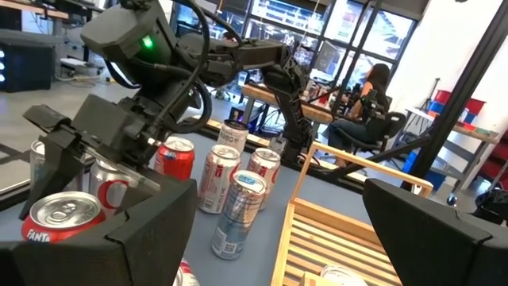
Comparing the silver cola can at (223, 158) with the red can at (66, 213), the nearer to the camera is the red can.
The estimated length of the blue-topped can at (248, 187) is 13.9 cm.
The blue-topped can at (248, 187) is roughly 4.9 cm across.
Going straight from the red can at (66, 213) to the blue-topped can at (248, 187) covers 20.7 cm.
